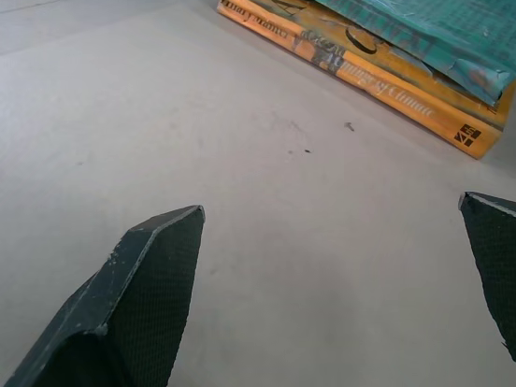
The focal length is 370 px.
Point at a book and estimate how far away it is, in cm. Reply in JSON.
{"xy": [254, 1], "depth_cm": 24.9}
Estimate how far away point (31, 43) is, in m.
0.205
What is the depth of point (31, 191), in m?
0.145
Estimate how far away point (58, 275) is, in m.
0.127
